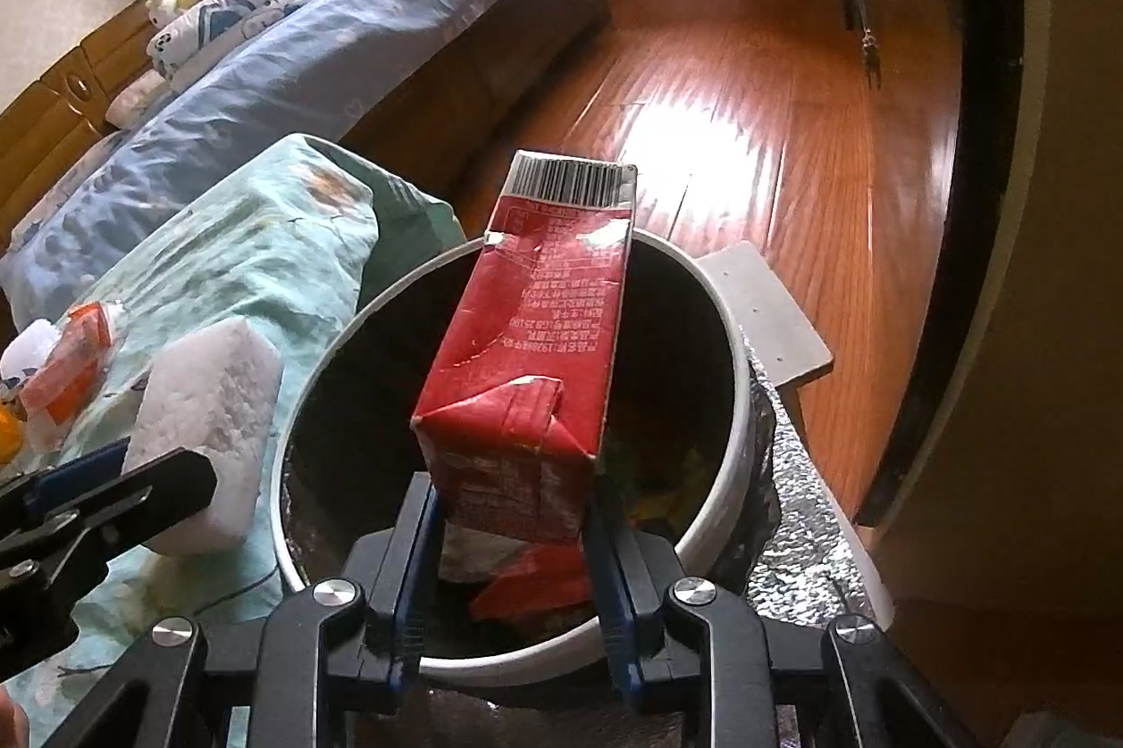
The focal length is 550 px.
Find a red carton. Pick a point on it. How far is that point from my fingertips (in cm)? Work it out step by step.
Where the fingertips would meet: at (511, 499), depth: about 12.9 cm
Red carton: at (507, 420), depth: about 8.8 cm
Ahead = object depth - fingertip depth = 8.8 - 12.9 = -4.1 cm
Right of the fingertips: about -0.1 cm
Down from the fingertips: about -2.5 cm
Straight-line distance = sqrt(ahead^2 + right^2 + down^2) = sqrt((-4.1)^2 + (-0.1)^2 + (-2.5)^2) = 4.8 cm
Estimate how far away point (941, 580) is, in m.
0.27
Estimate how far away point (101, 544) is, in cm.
10.2
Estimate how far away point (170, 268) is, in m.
0.36
